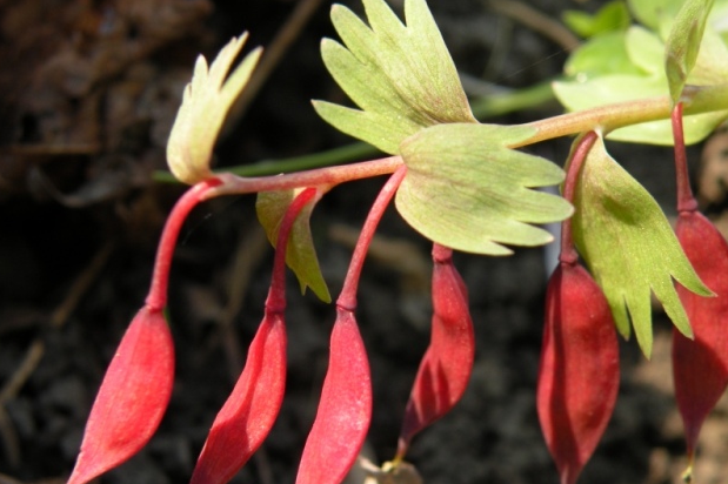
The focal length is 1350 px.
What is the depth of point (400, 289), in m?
0.154
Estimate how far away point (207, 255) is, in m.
0.150
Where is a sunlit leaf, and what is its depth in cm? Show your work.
Location: (629, 247)
Endpoints: (589, 153), (688, 336)
Apparent size = sqrt((688 - 589)^2 + (336 - 153)^2) = 208 px
True size ≈ 1.6 cm
Depth = focal length * true size / apparent size = 1350 * 1.6 / 208 = 10.4 cm
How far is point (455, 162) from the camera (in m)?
0.097
